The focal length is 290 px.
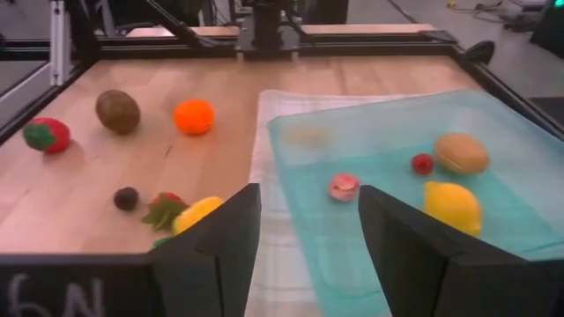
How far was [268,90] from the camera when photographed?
44.5cm

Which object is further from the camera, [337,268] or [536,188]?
[536,188]

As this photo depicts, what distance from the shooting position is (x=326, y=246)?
10.15 inches

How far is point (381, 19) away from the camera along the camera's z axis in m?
2.90

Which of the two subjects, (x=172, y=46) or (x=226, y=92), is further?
(x=172, y=46)

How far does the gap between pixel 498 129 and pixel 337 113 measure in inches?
7.20

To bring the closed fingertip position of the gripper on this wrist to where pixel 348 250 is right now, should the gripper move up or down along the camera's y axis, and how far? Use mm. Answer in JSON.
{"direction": "down", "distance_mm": 67}

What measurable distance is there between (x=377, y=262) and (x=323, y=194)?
21.4 centimetres

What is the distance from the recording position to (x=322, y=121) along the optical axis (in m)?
0.31

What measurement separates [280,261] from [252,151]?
6.01 inches

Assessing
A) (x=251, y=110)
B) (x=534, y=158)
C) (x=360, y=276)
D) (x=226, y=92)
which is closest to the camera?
(x=360, y=276)

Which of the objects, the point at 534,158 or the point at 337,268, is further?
the point at 534,158

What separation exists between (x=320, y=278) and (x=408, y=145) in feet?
0.68

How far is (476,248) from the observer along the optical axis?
0.06 metres

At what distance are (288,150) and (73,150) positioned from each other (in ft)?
0.93

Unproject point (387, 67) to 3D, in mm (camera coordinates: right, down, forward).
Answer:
(197, -164, 527)

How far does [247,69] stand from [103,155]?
28.6 cm

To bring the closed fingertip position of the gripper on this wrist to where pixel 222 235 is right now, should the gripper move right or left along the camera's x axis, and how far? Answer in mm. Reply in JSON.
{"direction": "left", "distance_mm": 24}

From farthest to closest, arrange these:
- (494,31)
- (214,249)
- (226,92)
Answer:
(494,31) → (226,92) → (214,249)

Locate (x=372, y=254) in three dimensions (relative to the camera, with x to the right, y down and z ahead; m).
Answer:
(0.030, 0.033, 0.095)

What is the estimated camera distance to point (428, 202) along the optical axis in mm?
264

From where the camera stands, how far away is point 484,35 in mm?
2706

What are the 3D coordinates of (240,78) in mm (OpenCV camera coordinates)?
(-72, -135, 502)

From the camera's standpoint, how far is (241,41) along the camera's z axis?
56.1cm

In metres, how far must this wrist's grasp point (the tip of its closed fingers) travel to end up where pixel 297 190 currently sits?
0.20

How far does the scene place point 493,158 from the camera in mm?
326

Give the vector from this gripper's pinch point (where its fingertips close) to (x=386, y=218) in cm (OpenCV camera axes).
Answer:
(2.0, 0.0, -2.5)
